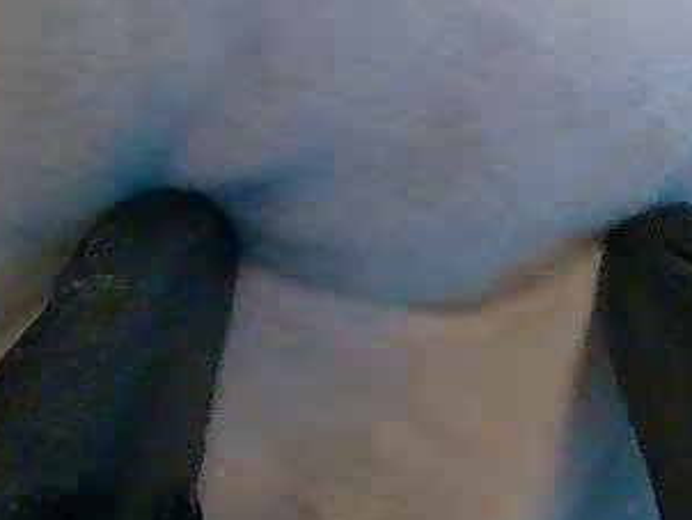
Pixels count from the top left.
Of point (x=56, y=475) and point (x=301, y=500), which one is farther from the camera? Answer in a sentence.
Of point (x=301, y=500) and point (x=56, y=475), the camera is farther from point (x=301, y=500).
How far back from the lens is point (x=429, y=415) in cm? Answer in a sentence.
The camera depth at point (x=429, y=415) is 10.6 cm.
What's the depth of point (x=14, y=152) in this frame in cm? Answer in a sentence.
From where the picture was taken, point (x=14, y=152) is about 8.1 cm away.
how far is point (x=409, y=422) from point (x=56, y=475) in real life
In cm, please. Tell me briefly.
Straight-line distance, point (x=56, y=475) to point (x=409, y=422): 5.1 cm.
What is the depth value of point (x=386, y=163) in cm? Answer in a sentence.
Point (x=386, y=163) sits 8.7 cm from the camera.
